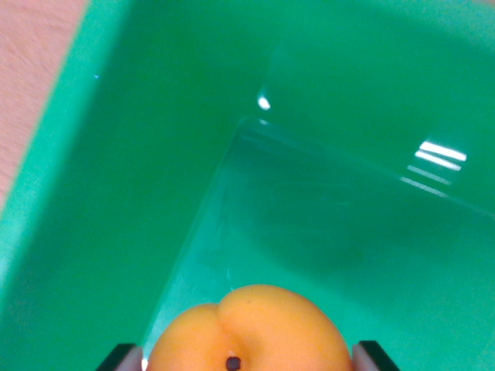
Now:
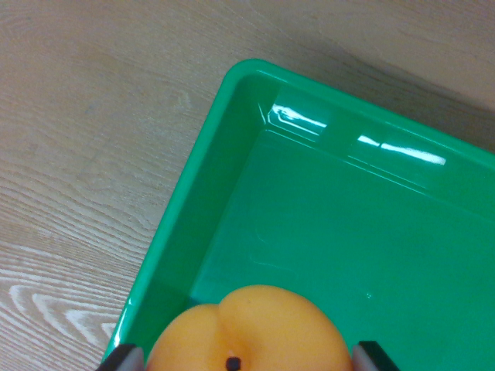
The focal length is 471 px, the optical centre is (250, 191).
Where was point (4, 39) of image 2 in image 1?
out of view
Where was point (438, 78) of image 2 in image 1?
out of view
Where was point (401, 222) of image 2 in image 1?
out of view
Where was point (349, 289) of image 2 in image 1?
out of view
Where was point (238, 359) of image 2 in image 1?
moved
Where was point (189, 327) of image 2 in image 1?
moved
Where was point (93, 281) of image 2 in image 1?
out of view
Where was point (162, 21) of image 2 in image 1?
out of view
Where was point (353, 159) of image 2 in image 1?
[424, 176]
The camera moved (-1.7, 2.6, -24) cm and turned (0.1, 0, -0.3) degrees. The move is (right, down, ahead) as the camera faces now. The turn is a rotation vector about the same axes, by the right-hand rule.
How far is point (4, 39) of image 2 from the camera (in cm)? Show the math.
Match in image 1: out of view, so can't triangulate
Depth by eye ≈ 52.0 cm
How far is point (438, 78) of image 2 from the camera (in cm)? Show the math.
Match in image 1: out of view, so can't triangulate
Depth by eye ≈ 48.4 cm
